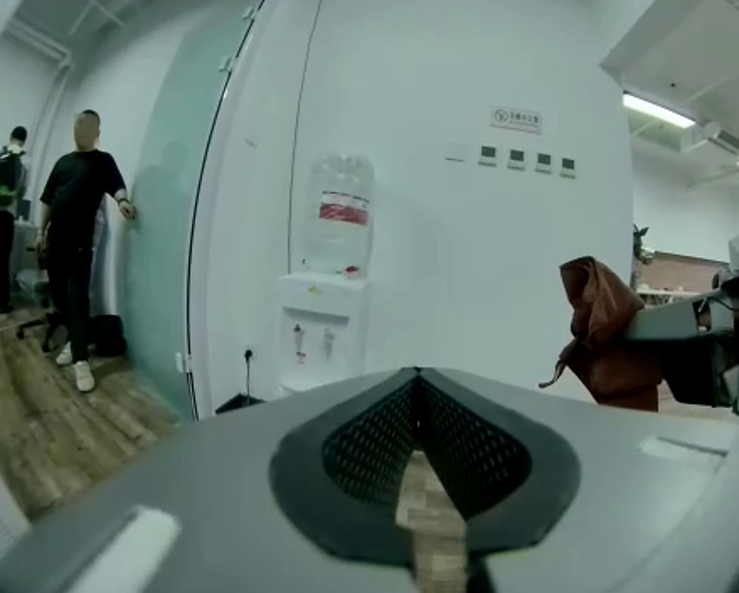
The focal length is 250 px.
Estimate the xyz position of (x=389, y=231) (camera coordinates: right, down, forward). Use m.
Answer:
(0.084, -0.281, 1.077)

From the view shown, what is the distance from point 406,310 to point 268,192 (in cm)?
87.6

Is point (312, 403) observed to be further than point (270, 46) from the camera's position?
No

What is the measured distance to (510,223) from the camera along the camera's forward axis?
0.955 m

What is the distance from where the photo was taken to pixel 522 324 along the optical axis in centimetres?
101.8

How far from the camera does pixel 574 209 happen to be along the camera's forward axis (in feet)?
2.863

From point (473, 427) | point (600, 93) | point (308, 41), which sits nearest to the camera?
point (473, 427)

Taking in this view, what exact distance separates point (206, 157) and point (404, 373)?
1.239 metres

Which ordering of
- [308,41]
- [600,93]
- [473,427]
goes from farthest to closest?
[308,41] → [600,93] → [473,427]

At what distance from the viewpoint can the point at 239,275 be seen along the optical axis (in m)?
1.272

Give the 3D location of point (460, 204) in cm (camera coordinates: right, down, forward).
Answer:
(38.7, -39.1, 99.1)

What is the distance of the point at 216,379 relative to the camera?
123.3 cm

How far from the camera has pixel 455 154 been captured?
956 mm

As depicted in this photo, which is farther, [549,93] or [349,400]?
[549,93]

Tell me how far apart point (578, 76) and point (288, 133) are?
156.6 centimetres

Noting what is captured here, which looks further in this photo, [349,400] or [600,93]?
[600,93]

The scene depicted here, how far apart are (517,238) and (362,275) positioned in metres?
0.691

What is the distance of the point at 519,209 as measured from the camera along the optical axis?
3.071 feet

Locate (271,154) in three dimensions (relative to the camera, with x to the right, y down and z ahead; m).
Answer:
(-0.517, -0.691, 1.138)

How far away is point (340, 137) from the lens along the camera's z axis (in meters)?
1.053

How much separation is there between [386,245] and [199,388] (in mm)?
1111

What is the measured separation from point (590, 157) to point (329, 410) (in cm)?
143.6

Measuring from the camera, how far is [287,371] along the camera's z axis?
3.198 ft
